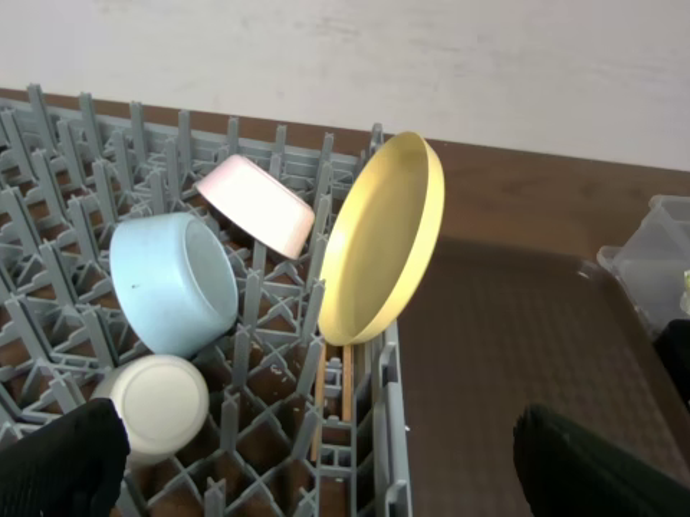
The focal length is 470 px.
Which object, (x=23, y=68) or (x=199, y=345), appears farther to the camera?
(x=23, y=68)

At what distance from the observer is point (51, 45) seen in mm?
583

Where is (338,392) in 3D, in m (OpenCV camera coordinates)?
(-0.006, 0.115, 0.401)

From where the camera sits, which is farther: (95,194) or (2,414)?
(95,194)

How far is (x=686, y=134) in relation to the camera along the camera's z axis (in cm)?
76.4

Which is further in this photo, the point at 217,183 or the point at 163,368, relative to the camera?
the point at 217,183

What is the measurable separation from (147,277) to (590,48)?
2.125ft

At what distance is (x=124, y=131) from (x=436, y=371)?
0.447 metres

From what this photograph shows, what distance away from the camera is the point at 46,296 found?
1.349 ft

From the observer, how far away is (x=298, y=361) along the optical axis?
1.396 ft

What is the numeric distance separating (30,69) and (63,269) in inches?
15.66

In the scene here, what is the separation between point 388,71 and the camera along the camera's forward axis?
0.646 meters

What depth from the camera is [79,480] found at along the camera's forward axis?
3.08 inches

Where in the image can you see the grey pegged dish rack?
[0, 171]

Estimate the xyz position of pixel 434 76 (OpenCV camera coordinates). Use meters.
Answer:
(0.125, -0.254, 0.659)

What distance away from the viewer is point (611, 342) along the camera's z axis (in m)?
0.518

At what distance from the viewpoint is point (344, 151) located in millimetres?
664

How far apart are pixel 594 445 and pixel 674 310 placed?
1.880 ft
